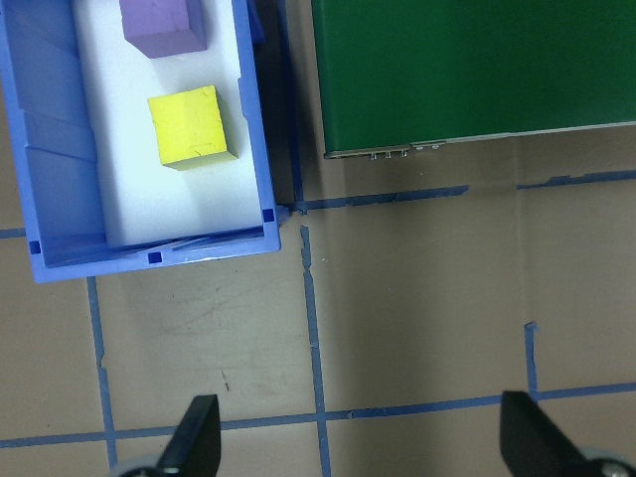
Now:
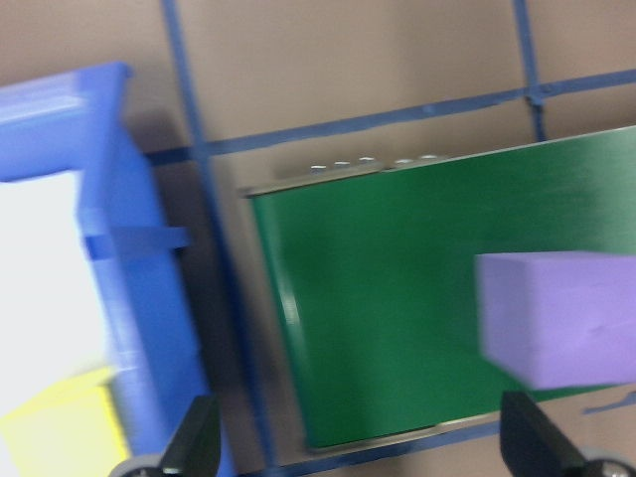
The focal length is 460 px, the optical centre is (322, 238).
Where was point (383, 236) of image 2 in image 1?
[390, 20]
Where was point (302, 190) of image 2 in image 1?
out of view
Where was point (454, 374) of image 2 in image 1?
[426, 113]
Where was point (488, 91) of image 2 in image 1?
out of view
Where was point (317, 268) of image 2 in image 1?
[347, 37]
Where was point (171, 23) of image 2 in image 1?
out of view
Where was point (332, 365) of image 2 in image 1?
[350, 100]
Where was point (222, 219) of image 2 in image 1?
[284, 27]
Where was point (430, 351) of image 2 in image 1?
[413, 97]
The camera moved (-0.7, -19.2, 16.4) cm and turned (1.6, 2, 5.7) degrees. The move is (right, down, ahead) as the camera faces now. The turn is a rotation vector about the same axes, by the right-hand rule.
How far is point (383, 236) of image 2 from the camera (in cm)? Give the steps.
In image 1: (390, 20)
Lens distortion: small
With the camera's turn undone = (390, 20) rotated by (-1.6, -2, -5.7) degrees = (352, 32)
Disparity in y = 32 - 236 = -204 px
Pixels from centre = 32 - 238 = -206 px
Depth = (focal length × move down - pixels from centre × move ahead) / disparity = (460 × (-19.2) - (-206) × 16.4) / (-204) = (-8832 - (-3378.4)) / (-204) = -5453.6 / (-204) = 26.7 cm
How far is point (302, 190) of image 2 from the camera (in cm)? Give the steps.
In image 1: out of view, so can't triangulate
Depth by eye ≈ 26.2 cm
